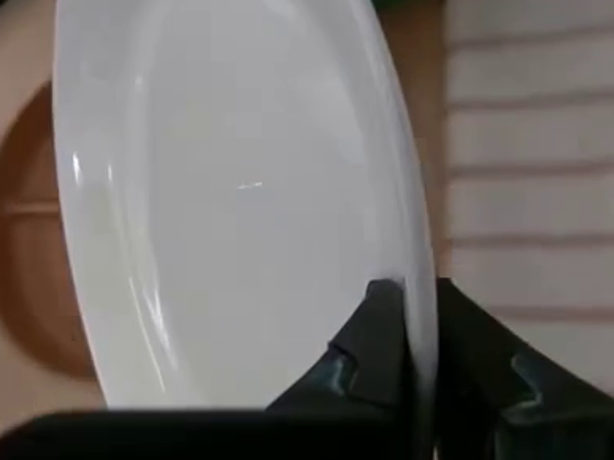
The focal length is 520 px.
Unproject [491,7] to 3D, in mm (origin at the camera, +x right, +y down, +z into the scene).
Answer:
(88, -107, 234)

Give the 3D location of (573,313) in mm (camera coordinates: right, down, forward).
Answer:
(108, 34, 196)

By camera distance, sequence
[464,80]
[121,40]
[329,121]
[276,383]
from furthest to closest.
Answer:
1. [464,80]
2. [121,40]
3. [276,383]
4. [329,121]

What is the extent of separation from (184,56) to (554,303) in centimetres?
16.8

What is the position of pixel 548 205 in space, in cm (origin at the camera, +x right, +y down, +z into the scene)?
(10.3, -1.0, 20.7)

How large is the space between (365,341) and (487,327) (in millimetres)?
20

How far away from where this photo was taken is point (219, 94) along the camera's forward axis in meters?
0.160

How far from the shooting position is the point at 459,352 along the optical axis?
72 millimetres

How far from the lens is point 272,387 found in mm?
156

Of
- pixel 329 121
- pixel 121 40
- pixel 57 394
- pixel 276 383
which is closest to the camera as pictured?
pixel 329 121

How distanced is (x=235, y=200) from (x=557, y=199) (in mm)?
136

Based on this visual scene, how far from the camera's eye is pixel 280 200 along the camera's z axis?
0.148 metres

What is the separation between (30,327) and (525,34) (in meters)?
0.301

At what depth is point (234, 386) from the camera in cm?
17.0

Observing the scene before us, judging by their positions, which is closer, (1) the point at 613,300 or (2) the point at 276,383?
(2) the point at 276,383

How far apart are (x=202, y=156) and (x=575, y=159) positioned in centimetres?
15.2

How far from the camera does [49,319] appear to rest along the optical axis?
303 mm

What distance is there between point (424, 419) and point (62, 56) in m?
0.179

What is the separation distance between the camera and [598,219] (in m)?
0.198

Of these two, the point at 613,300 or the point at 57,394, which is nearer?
the point at 613,300

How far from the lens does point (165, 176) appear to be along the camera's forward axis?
7.37 inches

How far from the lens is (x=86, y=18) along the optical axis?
0.184 meters
